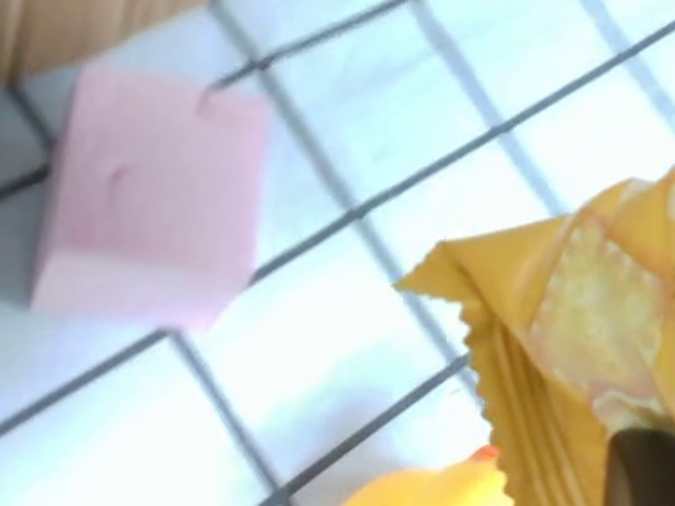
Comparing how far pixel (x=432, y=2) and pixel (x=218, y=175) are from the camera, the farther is pixel (x=432, y=2).
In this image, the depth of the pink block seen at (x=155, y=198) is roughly 0.196 meters.
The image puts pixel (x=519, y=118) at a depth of 0.273 meters.
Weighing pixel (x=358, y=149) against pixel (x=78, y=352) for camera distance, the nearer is pixel (x=78, y=352).
